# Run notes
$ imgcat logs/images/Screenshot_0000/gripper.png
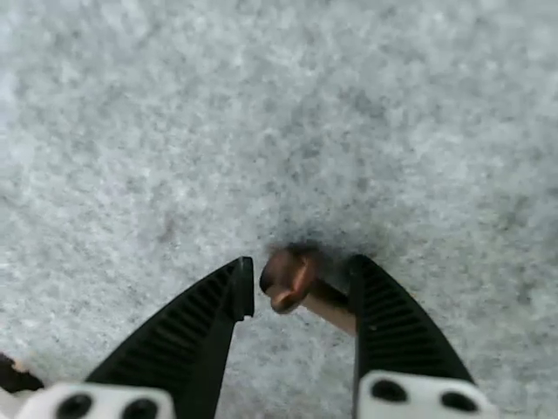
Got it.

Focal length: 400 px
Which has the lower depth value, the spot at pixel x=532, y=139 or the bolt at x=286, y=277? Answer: spot at pixel x=532, y=139
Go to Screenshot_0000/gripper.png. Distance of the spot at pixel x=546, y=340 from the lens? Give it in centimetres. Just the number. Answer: 12.4
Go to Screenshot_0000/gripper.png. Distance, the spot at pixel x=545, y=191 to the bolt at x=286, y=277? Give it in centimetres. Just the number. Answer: 6.8
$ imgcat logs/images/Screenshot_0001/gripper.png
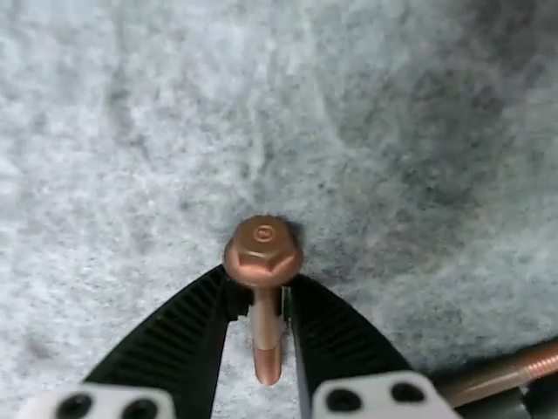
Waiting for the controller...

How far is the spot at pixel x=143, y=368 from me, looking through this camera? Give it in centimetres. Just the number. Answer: 8.5
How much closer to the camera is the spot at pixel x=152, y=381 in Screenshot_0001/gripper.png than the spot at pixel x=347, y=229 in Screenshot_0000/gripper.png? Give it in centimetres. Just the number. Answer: 3.2
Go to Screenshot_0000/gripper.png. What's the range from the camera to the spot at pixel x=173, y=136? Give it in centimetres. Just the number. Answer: 10.6
